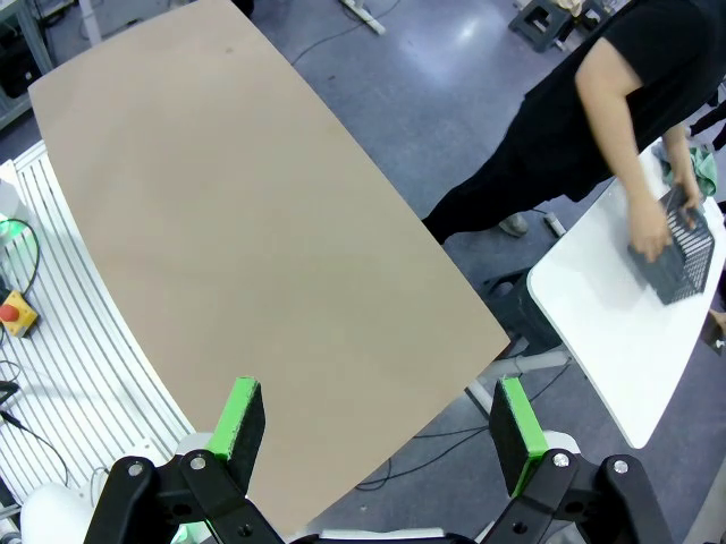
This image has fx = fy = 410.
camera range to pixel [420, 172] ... 78 in
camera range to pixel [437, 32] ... 92 in
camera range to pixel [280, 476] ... 26 in
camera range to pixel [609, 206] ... 41 in
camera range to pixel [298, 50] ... 80 in
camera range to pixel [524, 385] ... 71 in
